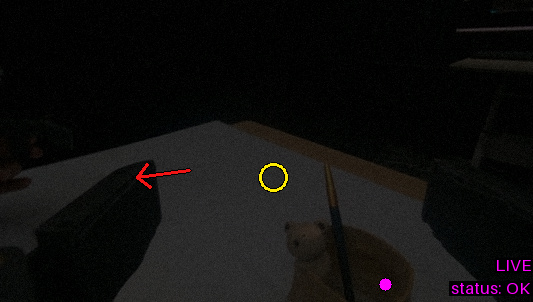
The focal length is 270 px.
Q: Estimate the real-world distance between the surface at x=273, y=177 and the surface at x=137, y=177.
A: 380mm
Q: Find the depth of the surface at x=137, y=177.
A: 77mm
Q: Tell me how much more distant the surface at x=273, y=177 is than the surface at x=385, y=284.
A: 240mm
